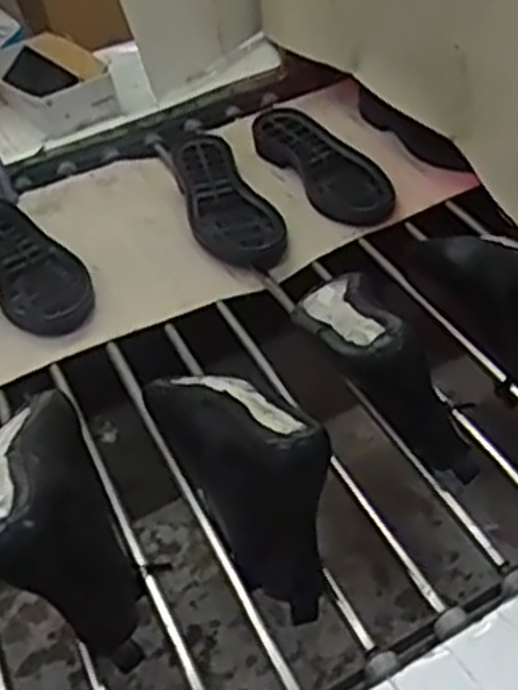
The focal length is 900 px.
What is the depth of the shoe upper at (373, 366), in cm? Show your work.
Edge pixels: (312, 290), (477, 472)
Real size ≈ 21.0 cm
Size in the image = √((477 - 312)² + (472 - 290)²) = 246 px
Distance = focal length × real size / size in the image = 900 × 21.0 / 246 = 76.8 cm
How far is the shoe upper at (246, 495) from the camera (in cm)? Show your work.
Edge pixels: (179, 376), (317, 619)
Real size ≈ 22.1 cm
Size in the image = √((317 - 179)² + (619 - 376)²) = 279 px
Distance = focal length × real size / size in the image = 900 × 22.1 / 279 = 71.3 cm
